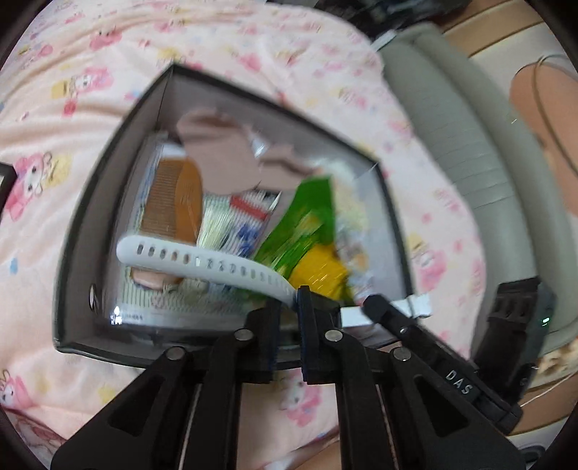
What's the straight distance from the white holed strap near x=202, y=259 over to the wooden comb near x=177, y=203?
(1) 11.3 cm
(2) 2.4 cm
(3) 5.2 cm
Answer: 1
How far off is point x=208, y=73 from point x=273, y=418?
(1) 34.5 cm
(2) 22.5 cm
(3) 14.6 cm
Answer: 1
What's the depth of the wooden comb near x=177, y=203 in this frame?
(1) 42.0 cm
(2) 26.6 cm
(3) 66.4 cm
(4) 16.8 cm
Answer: 4
